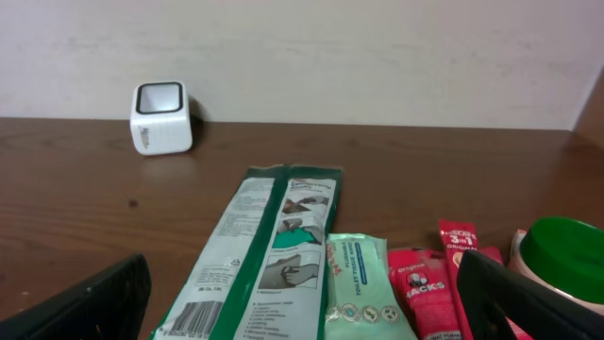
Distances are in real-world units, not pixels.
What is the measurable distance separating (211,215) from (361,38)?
39.2 cm

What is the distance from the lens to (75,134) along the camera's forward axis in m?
0.560

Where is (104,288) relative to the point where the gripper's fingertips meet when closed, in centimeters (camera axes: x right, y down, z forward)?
(-4.7, -0.6, -2.1)

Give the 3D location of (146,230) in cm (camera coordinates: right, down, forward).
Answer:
(-17.4, 7.1, 34.8)

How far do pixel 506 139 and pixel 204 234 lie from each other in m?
0.565

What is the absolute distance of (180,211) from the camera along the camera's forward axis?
14.95 inches

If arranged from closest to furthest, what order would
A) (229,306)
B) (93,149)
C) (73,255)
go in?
(229,306), (73,255), (93,149)

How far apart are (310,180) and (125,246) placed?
8.75 inches

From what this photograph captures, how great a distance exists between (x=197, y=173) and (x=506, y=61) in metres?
0.571

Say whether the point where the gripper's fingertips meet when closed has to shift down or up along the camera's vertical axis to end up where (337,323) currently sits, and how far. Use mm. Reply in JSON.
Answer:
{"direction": "down", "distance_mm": 79}

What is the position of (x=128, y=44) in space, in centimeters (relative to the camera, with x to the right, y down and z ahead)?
(-30.6, -22.2, 54.5)

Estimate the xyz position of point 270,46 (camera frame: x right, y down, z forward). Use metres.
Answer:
(-0.051, -0.216, 0.543)

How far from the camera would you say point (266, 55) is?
21.69 inches

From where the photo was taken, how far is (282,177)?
1.371 ft

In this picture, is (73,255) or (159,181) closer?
(73,255)

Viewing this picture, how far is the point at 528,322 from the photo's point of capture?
6.7 cm

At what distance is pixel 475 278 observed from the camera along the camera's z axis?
0.281 ft

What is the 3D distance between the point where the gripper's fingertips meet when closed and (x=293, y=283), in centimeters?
16.9

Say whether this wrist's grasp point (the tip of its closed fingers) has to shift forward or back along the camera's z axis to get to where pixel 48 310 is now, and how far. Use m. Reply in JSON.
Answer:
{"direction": "back", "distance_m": 0.031}

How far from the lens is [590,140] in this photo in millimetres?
576

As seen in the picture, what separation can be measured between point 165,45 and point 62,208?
1.053 feet

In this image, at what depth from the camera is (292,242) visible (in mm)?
296

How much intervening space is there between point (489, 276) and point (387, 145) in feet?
1.567

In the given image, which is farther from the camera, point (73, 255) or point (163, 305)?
point (73, 255)

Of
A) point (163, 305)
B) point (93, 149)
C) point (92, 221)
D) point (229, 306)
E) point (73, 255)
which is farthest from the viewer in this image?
point (93, 149)

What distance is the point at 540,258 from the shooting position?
23.8 centimetres

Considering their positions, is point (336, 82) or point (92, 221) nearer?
point (92, 221)
